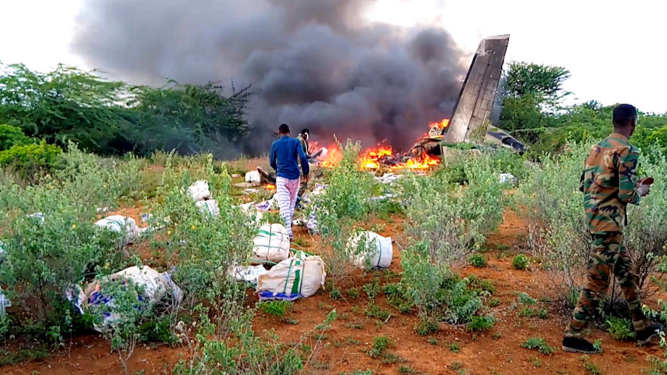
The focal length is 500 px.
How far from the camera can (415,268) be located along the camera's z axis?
3.85 metres

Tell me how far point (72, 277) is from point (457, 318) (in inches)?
115

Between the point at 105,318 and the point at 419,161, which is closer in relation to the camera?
the point at 105,318

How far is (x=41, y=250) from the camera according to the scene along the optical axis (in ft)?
11.1

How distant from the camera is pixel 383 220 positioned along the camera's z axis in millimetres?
8047

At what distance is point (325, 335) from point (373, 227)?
3.00 meters

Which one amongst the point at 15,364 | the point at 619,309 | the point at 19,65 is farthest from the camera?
the point at 19,65

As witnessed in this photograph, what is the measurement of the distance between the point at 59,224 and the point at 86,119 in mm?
14419

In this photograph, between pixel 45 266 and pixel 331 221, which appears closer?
pixel 45 266

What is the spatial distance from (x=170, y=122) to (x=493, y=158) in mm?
13682

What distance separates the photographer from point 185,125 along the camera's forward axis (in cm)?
1998

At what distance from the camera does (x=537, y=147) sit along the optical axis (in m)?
14.6

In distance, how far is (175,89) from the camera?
67.2 feet

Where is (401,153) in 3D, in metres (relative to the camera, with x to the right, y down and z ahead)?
(2.39, -1.19, 17.64)

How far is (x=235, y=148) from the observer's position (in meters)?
21.6

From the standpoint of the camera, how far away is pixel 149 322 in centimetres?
376

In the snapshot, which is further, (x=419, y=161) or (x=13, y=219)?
(x=419, y=161)

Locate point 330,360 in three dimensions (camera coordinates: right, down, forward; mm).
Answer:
(-20, 1171, 3404)

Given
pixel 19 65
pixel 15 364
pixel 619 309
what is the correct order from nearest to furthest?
pixel 15 364 < pixel 619 309 < pixel 19 65

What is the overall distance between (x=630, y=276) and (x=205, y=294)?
10.0 ft

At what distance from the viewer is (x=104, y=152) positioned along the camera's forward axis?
55.7 feet

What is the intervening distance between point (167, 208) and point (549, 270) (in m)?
3.28

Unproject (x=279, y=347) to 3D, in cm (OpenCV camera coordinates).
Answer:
(-36, 108, 340)
